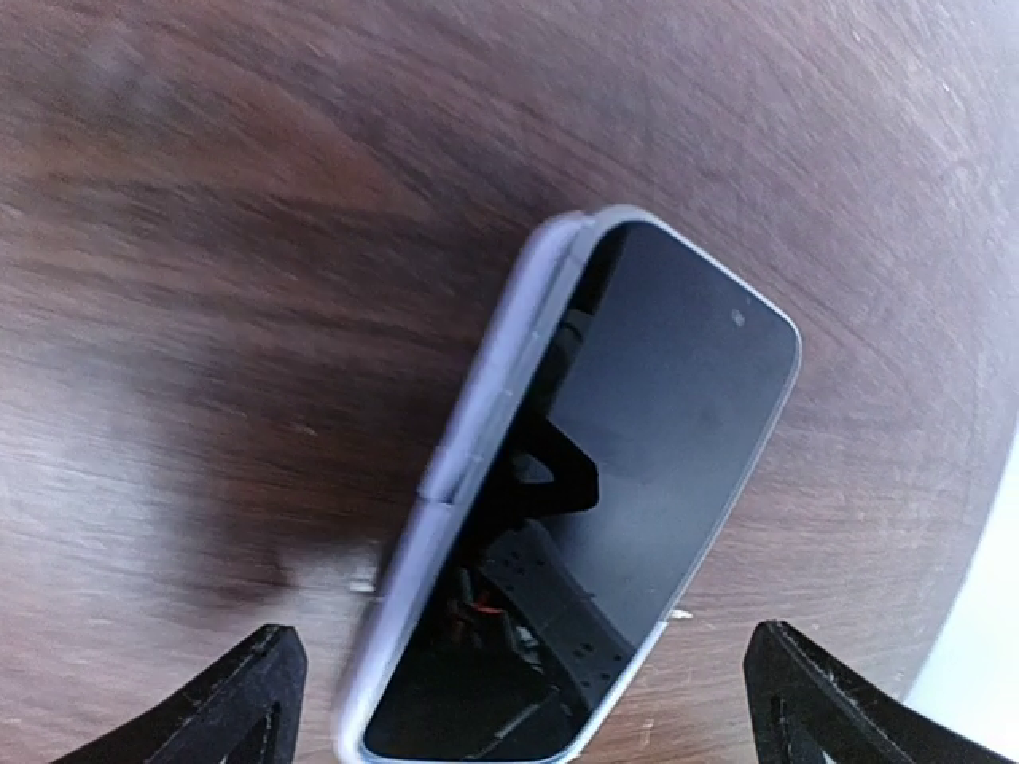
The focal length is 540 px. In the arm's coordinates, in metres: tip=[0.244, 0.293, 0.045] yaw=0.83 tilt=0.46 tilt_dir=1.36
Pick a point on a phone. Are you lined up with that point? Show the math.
Phone: at (535, 545)
Spot straight below the gripper: (480, 600)
Gap right in the picture ≈ 0.013 m
Gap up in the picture ≈ 0.012 m
Picture right, in the arm's axes = (cos(yaw), sin(yaw)) = (cos(0.83), sin(0.83)) = (0.675, 0.738)
Picture up, in the arm's axes = (-sin(yaw), cos(yaw)) = (-0.738, 0.675)
Move = gap right × picture right + gap up × picture up = 0.013 × (0.675, 0.738) + 0.012 × (-0.738, 0.675) = (0.000, 0.018) m
New position = tip + move = (0.244, 0.293) + (0.000, 0.018) = (0.244, 0.311) m
Distance to move = √(0.000² + 0.018²) = 0.018 m
Lined up (within 0.02 m)? 0.018 < 0.02, so yes
